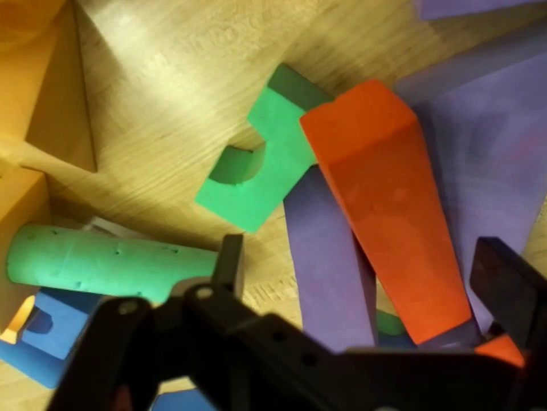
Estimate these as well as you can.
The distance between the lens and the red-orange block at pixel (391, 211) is 0.166 m.
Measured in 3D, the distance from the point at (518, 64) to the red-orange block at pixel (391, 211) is 0.069 m.
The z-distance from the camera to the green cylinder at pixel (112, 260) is 0.251 m.
